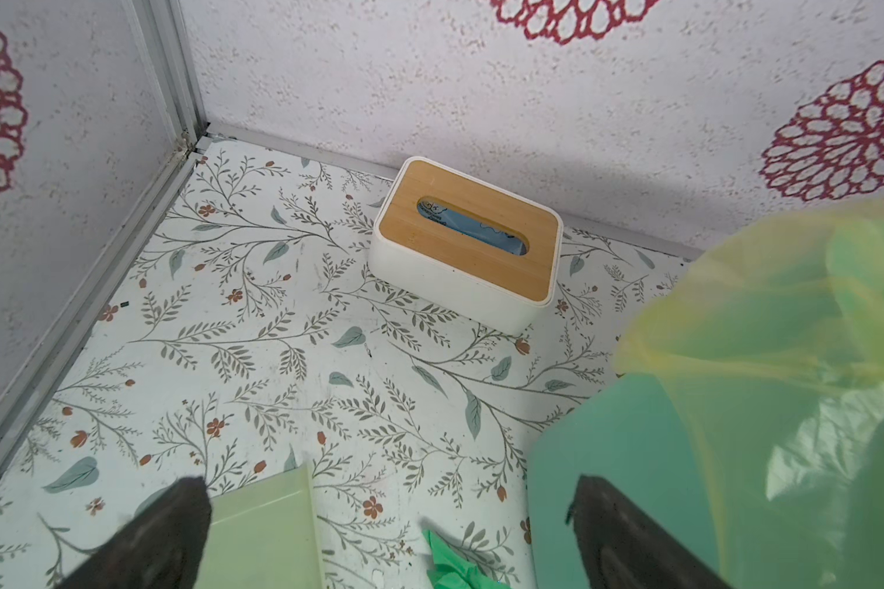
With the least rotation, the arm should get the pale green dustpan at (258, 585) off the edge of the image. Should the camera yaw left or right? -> right
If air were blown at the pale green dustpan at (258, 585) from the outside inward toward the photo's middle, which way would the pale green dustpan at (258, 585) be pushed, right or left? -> right
